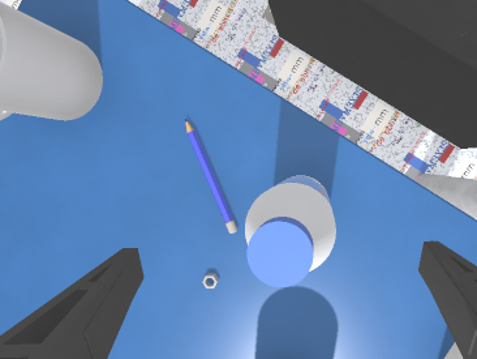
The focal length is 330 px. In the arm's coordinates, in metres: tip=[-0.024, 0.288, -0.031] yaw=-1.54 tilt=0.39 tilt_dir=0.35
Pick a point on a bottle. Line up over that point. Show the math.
Bottle: pixel (284, 238)
Going straight down, the gripper lands at: (291, 236)
Error right in the picture ~ -0.003 m
Error up in the picture ~ -0.001 m
Picture right, in the arm's axes = (cos(yaw), sin(yaw)) = (cos(-1.54), sin(-1.54)) = (0.031, -1.000)
Picture up, in the arm's axes = (-sin(yaw), cos(yaw)) = (1.000, 0.031)
Move = error right * picture right + error up * picture up = -0.003 * (0.031, -1.000) + (-0.001) * (1.000, 0.031) = (-0.001, 0.003) m
Goal = tip + move = (-0.024, 0.288) + (-0.001, 0.003) = (-0.025, 0.291) m
Distance to move = sqrt((-0.001)**2 + 0.003**2) = 0.003 m
Lined up before moving (within 0.02 m)? 0.003 < 0.02, so yes
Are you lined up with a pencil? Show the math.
Pencil: pixel (210, 179)
Going straight down, the gripper lands at: (291, 236)
Error right in the picture ~ -0.092 m
Error up in the picture ~ 0.017 m
Picture right, in the arm's axes = (cos(yaw), sin(yaw)) = (cos(-1.54), sin(-1.54)) = (0.031, -1.000)
Picture up, in the arm's axes = (-sin(yaw), cos(yaw)) = (1.000, 0.031)
Move = error right * picture right + error up * picture up = -0.092 * (0.031, -1.000) + 0.017 * (1.000, 0.031) = (0.014, 0.093) m
Goal = tip + move = (-0.024, 0.288) + (0.014, 0.093) = (-0.010, 0.381) m
Distance to move = sqrt(0.014**2 + 0.093**2) = 0.094 m
Lined up (within 0.02 m)? 0.094 >= 0.02, so no
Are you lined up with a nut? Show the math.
Nut: pixel (209, 285)
Going straight down, the gripper lands at: (291, 236)
Error right in the picture ~ -0.096 m
Error up in the picture ~ -0.088 m
Picture right, in the arm's axes = (cos(yaw), sin(yaw)) = (cos(-1.54), sin(-1.54)) = (0.031, -1.000)
Picture up, in the arm's axes = (-sin(yaw), cos(yaw)) = (1.000, 0.031)
Move = error right * picture right + error up * picture up = -0.096 * (0.031, -1.000) + (-0.088) * (1.000, 0.031) = (-0.091, 0.093) m
Goal = tip + move = (-0.024, 0.288) + (-0.091, 0.093) = (-0.115, 0.381) m
Distance to move = sqrt((-0.091)**2 + 0.093**2) = 0.130 m
Lined up (within 0.02 m)? 0.130 >= 0.02, so no
